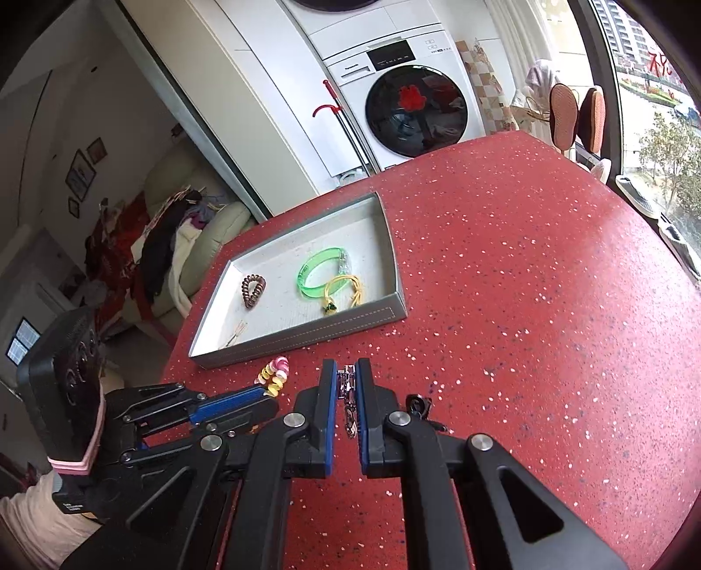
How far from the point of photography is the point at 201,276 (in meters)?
1.050

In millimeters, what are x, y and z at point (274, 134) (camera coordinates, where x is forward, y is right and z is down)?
(919, -277, -667)

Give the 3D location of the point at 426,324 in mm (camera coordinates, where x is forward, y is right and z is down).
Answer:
(234, 75, 22)

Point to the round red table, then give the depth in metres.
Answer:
(547, 307), 0.182 metres

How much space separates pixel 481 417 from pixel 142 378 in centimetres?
217.6

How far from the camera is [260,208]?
121.4cm

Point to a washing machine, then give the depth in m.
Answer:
[407, 109], 1.005 m

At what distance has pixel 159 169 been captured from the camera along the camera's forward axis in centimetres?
135.0

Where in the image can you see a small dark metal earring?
(349,394)

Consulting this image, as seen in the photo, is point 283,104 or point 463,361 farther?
point 283,104

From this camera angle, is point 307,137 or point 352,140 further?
point 307,137

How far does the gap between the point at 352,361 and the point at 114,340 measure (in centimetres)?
368.2

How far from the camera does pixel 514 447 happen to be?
0.439 ft

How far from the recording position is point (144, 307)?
1.125 m

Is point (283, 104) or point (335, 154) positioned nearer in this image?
point (283, 104)

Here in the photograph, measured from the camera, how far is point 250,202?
119.5 cm

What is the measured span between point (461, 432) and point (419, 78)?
1.326 m

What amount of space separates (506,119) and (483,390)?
1.447m

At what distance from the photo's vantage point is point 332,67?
2.874ft

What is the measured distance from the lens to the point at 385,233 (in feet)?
1.138
